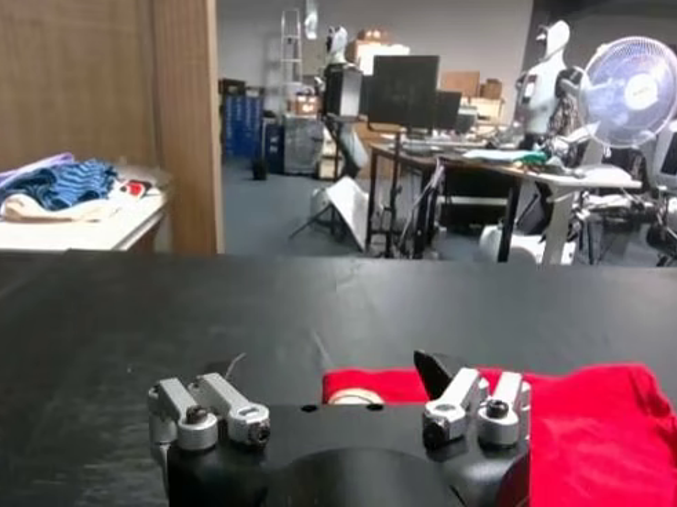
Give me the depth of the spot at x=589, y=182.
From where the picture was taken, the spot at x=589, y=182 is about 157 centimetres away.
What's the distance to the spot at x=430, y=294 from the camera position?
From where the picture was taken, the spot at x=430, y=294 is about 55 centimetres away.
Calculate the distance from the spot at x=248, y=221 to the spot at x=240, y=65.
The 3D distance between the spot at x=248, y=221 and the spot at x=240, y=65 comes to 387 centimetres.
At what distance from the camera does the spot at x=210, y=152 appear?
The z-distance from the camera to the spot at x=210, y=152 is 99 centimetres.
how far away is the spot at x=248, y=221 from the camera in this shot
The spot at x=248, y=221 is at a depth of 397 centimetres.
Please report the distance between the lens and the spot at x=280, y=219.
From the lens, the spot at x=280, y=219 is about 408 centimetres away.
